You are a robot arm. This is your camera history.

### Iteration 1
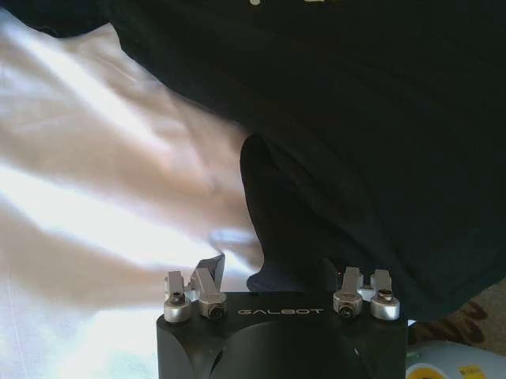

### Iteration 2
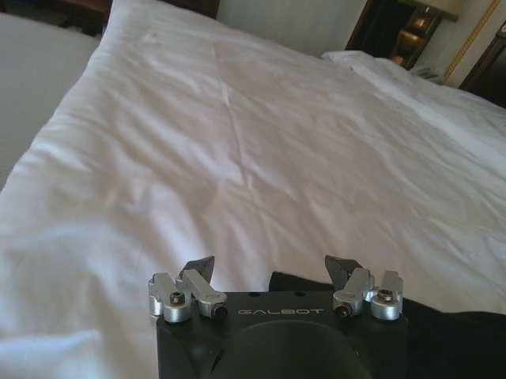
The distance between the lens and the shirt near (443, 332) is 13.1 inches.
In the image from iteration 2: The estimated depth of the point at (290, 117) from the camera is 29.2 inches.
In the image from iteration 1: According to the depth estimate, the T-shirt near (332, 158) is 9.9 inches from the camera.
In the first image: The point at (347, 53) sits 12.7 inches from the camera.
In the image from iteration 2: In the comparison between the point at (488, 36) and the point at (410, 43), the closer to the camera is the point at (488, 36).
